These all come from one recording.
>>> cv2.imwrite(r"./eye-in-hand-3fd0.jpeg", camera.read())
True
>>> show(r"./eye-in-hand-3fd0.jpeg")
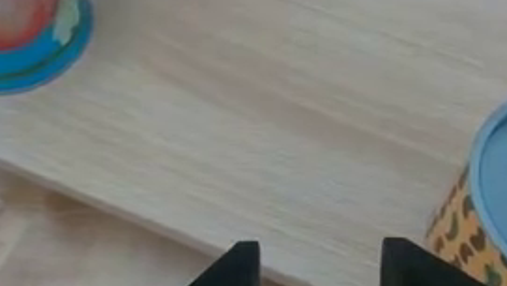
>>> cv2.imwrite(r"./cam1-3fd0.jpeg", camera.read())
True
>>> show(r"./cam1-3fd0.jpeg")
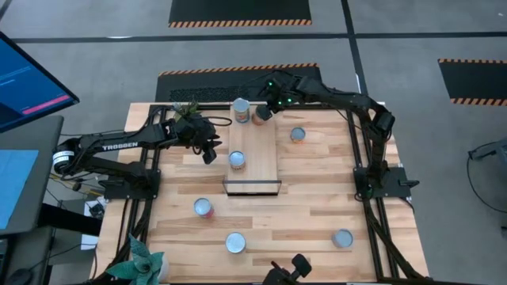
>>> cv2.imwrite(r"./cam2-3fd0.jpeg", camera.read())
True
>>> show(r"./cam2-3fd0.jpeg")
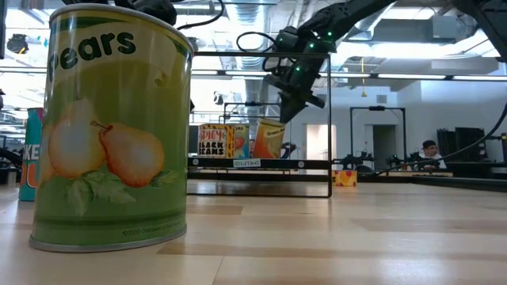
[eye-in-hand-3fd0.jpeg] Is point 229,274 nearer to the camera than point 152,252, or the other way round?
point 229,274

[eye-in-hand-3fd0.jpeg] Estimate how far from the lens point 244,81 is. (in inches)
approximately 9.8in

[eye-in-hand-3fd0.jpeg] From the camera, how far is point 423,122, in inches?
approximately 9.3in

